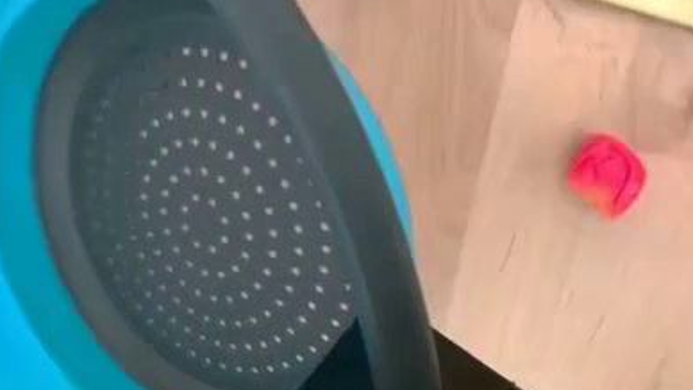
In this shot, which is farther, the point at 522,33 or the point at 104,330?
the point at 522,33

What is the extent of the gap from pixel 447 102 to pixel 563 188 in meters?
0.063

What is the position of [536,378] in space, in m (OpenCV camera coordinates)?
(0.090, 0.087, 0.269)

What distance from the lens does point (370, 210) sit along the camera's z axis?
0.229 feet

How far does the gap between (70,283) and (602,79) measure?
0.214 metres

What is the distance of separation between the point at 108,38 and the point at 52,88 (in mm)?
25

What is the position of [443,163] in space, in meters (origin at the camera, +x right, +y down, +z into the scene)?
(0.044, -0.014, 0.269)

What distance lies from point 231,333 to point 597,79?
0.179 metres

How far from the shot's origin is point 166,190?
160 millimetres

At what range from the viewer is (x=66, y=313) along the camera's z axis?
0.574 ft

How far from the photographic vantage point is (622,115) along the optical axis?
23.9 centimetres

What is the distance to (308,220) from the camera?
13.8 cm

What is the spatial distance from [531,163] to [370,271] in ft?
0.661

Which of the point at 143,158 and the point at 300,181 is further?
the point at 143,158

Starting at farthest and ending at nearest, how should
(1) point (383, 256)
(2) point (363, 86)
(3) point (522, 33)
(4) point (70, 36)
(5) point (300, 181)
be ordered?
1. (2) point (363, 86)
2. (3) point (522, 33)
3. (4) point (70, 36)
4. (5) point (300, 181)
5. (1) point (383, 256)

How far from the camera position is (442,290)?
10.99 inches

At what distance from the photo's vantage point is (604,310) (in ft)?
0.831

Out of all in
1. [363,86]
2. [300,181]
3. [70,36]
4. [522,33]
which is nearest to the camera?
[300,181]

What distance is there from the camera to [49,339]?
6.67 inches

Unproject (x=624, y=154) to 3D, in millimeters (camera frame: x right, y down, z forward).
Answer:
(105, -15, 222)

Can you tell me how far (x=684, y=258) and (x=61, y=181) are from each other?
237 mm

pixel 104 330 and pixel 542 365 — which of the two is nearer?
pixel 104 330

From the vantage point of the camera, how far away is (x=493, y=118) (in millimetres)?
258
